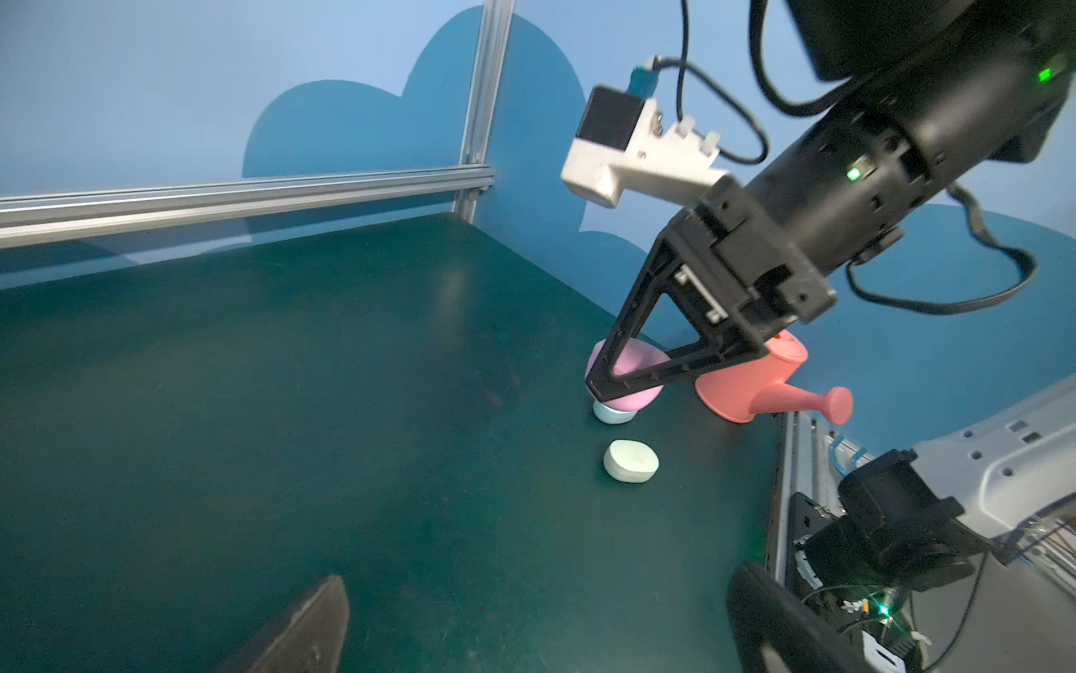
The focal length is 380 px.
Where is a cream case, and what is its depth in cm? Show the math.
Pixel: (631, 461)
Edges: (603, 458), (659, 464)
Size in the image = √((659 - 603)² + (464 - 458)²) = 56 px
Real size ≈ 6.2 cm
Depth = focal length × real size / size in the image = 380 × 6.2 / 56 = 42.1 cm
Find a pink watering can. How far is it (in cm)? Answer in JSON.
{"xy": [756, 391], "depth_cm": 50.5}
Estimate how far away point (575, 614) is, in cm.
30.1
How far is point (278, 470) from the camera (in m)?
0.31
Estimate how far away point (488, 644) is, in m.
0.27
